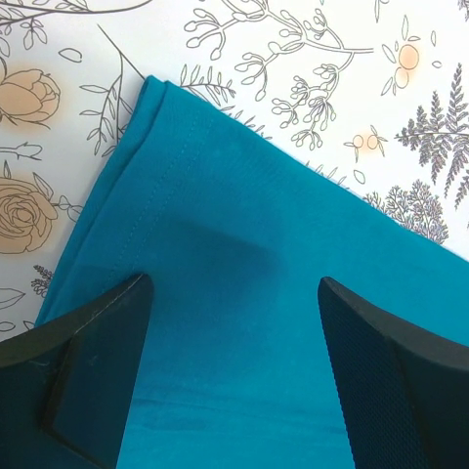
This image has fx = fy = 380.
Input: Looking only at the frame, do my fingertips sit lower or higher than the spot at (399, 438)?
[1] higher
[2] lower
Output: 1
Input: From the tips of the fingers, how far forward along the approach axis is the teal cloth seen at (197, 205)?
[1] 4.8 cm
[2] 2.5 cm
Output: 2
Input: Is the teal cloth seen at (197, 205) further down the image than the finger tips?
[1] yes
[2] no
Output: 2
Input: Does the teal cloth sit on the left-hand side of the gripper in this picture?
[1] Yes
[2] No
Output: 1
